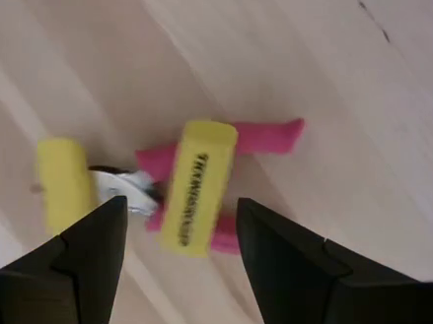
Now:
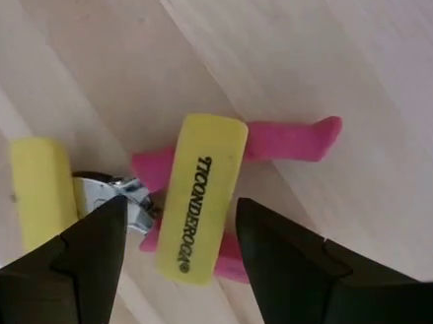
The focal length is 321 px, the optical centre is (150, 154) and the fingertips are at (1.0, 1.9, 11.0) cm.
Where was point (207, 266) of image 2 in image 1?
[203, 241]
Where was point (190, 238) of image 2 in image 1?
[190, 218]
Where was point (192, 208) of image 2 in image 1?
[191, 194]
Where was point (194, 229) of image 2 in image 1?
[193, 211]
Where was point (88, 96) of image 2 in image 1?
[97, 100]
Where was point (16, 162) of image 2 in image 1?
[41, 160]
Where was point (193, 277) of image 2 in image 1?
[191, 250]
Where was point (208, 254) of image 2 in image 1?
[204, 231]
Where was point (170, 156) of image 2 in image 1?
[170, 152]
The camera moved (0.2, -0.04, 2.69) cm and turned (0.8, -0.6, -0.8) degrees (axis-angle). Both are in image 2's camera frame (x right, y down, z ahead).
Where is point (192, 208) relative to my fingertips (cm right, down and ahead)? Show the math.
Same point in image 1: (191, 194)
Lens distortion: small
Corrected for the turn = (191, 194) rotated by (-0.8, 0.6, 0.8) degrees = (194, 199)
Shift in y = 199 - 208 = -9 px, too small to triangulate
Depth ~ 11.1 cm
Right of the camera = (x - centre x) * depth / focal length = (192 - 150) * 11.1 / 321 = 1.5 cm
Down from the camera = (y - centre y) * depth / focal length = (208 - 154) * 11.1 / 321 = 1.9 cm
Offset = (right, down, depth) - fingertips = (1.5, 1.9, 11.1) - (1.0, 1.9, 11.0) = (0.5, 0.0, 0.1) cm
If I closed now, would that point be between the fingertips? yes
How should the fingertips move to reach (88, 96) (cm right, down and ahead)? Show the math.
Same point in image 1: (97, 100)
Lens distortion: small, but there's too little parallax to triangulate reliably
Depth ~ 14.0 cm
Right of the camera = (x - centre x) * depth / focal length = (88 - 150) * 14.0 / 321 = -2.7 cm
Down from the camera = (y - centre y) * depth / focal length = (96 - 154) * 14.0 / 321 = -2.5 cm
Offset = (right, down, depth) - fingertips = (-2.7, -2.5, 14.0) - (1.0, 1.9, 11.0) = (-3.7, -4.4, 3.0) cm
If I closed now, would that point be between the fingertips? no
